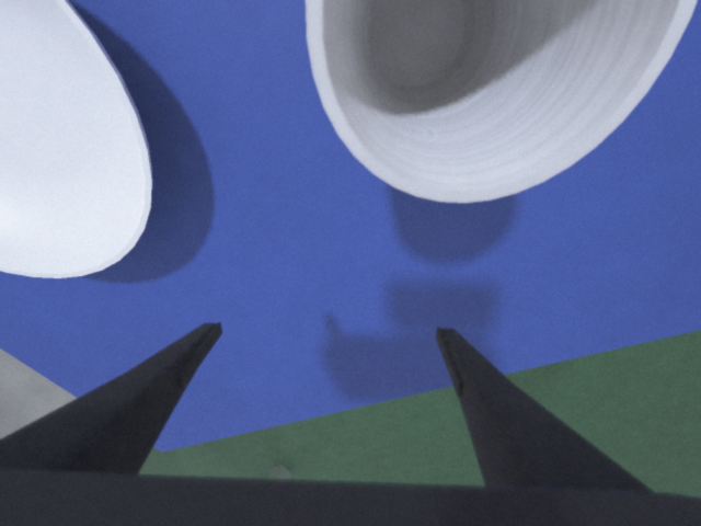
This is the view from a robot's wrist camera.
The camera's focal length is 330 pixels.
* **point (x=31, y=353) z distance from camera:** 292 mm.
* **point (x=75, y=238) distance from the cup seen at (x=484, y=84):** 234 mm.
* **point (x=122, y=346) z distance from camera:** 283 mm.
